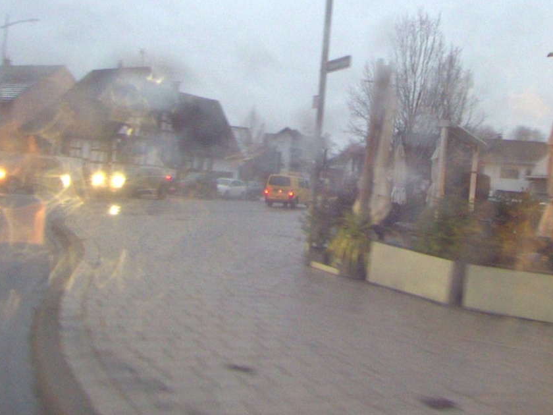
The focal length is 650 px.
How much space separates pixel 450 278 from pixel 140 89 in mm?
42485

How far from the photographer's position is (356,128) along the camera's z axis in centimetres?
2763

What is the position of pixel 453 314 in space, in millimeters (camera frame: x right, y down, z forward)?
(2077, 1205, 7521)

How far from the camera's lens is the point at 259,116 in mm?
53319

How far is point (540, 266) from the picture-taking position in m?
8.09

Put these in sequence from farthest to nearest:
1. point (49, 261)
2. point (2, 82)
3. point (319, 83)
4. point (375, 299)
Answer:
point (2, 82), point (319, 83), point (49, 261), point (375, 299)

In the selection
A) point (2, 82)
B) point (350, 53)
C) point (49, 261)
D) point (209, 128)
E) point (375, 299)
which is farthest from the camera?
point (209, 128)

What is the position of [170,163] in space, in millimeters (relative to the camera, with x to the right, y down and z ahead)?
(-8088, -3348, 50984)

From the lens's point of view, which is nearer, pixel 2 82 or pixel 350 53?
pixel 350 53

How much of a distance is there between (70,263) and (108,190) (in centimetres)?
2033

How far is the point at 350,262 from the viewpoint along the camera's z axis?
29.3ft

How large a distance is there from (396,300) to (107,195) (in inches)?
880

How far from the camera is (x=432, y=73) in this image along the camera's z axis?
87.2ft

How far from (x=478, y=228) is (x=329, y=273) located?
2.15 metres

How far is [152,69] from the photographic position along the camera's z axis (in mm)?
49085

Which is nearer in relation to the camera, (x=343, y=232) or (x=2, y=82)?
(x=343, y=232)

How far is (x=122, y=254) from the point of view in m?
9.10

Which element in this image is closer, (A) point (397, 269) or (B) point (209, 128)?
(A) point (397, 269)

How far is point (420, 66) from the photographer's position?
1036 inches

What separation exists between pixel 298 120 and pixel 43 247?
4291mm

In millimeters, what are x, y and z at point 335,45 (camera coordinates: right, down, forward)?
(927, -2430, 10025)

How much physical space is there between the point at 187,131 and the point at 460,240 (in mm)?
54028

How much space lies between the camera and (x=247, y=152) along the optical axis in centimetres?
5228
